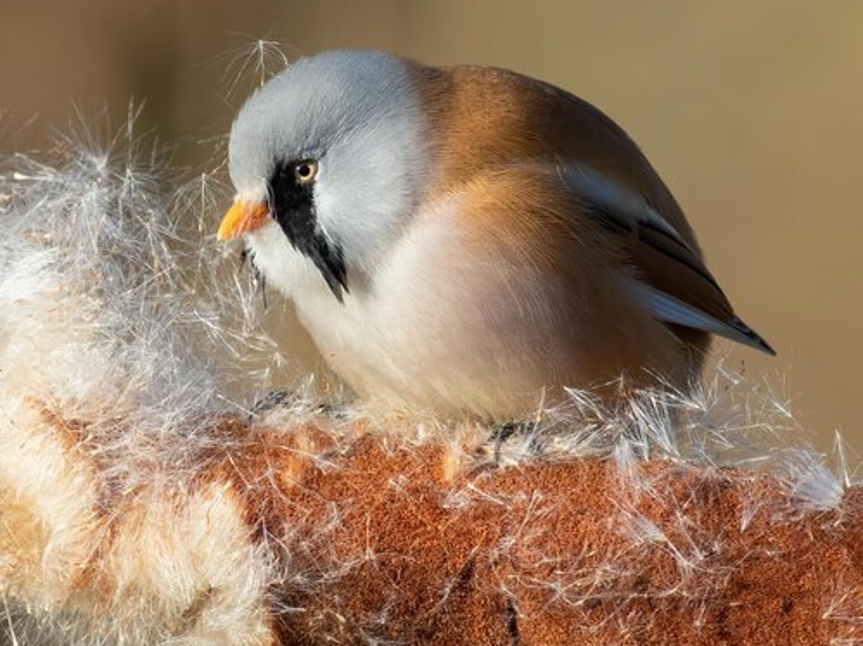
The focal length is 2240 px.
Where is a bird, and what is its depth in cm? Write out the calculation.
Location: (466, 237)
Opposite edges: (232, 139), (772, 351)
Span in the image = √((772 − 232)² + (351 − 139)²) = 580 px
True span ≈ 6.8 cm
Depth = focal length × true span ÷ span in the image = 2240 × 6.8 ÷ 580 = 26.3 cm
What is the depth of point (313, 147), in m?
0.259
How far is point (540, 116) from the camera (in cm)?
28.3
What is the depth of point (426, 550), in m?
0.206
